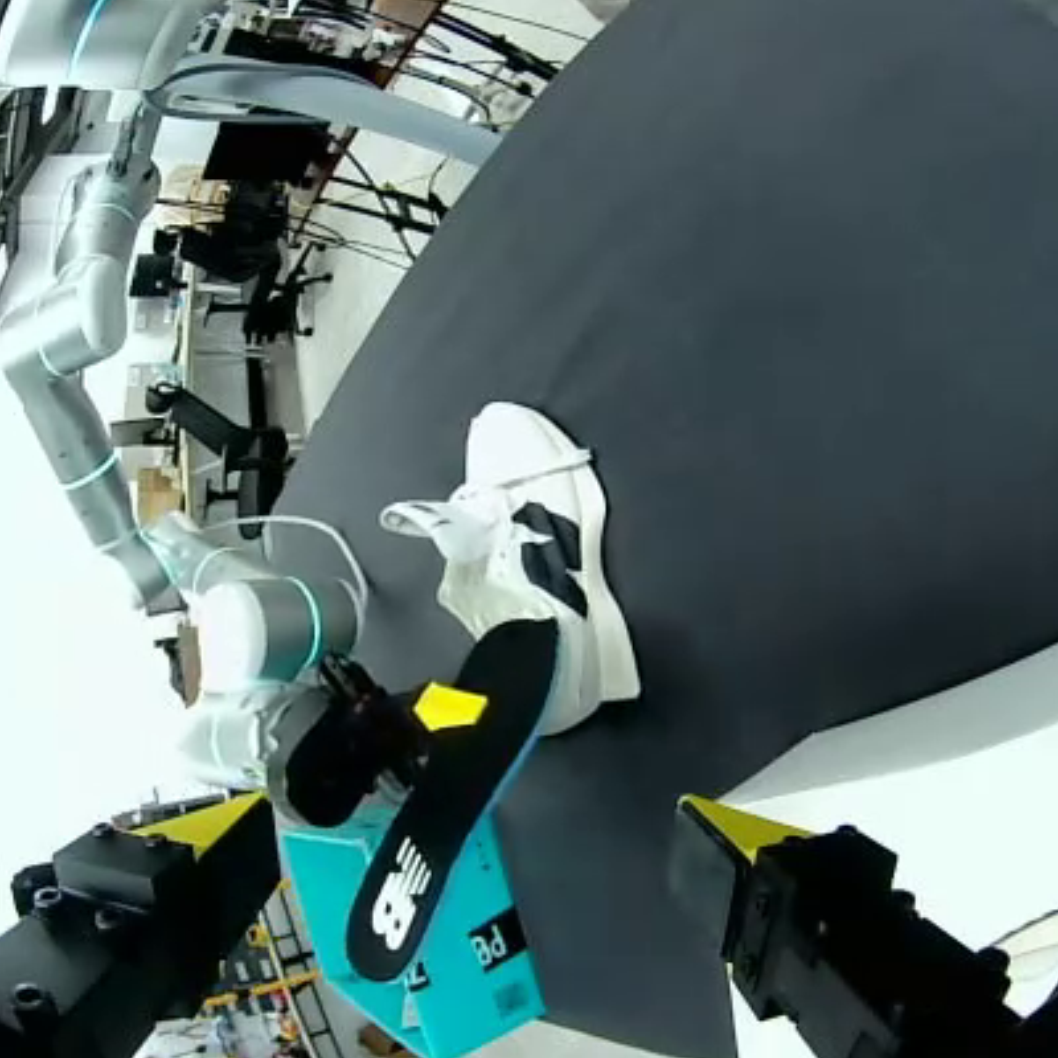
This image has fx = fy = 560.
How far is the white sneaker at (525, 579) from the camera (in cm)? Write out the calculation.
True size ≈ 14.0 cm
Endpoints: (467, 626), (603, 518)
Apparent size = √((603 - 467)² + (626 - 518)²) = 174 px
Distance from the camera = focal length · true size / apparent size = 560 · 14.0 / 174 = 45.1 cm
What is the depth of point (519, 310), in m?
0.503
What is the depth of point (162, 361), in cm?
358.7
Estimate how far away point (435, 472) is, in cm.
64.5
